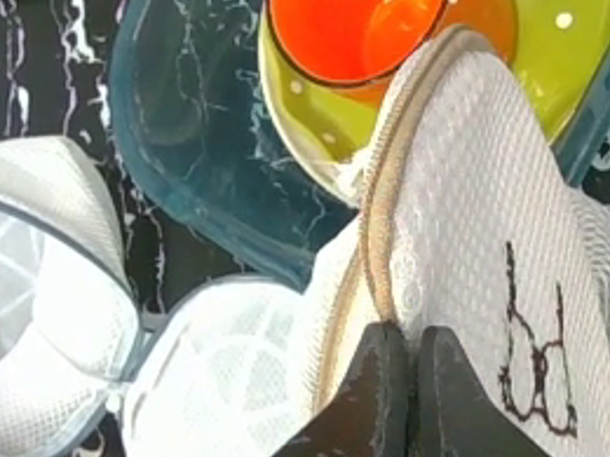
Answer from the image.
With point (371,333) as zero, what's the depth of the laundry bag at (601,244)? Answer in a sentence.
Relative to point (371,333), the laundry bag at (601,244) is further back by 74 mm.

Range to the small black logo at (536,352)? Answer in a sentence.
From the look of it, the small black logo at (536,352) is 177 mm from the camera.

camera distance: point (242,221) less than point (249,17)? (yes/no)
Yes.

Camera distance of point (207,378)? Answer in a sentence.
Point (207,378) is at a depth of 499 mm.

What depth would a depth sensor at the camera report for point (113,270)? Answer in a sentence.
The camera's distance to point (113,270) comes out to 501 mm.

Measure how far point (371,333) and the small black logo at (536,352) are from each other. Answer in a sentence.
The distance of point (371,333) from the small black logo at (536,352) is about 53 mm.

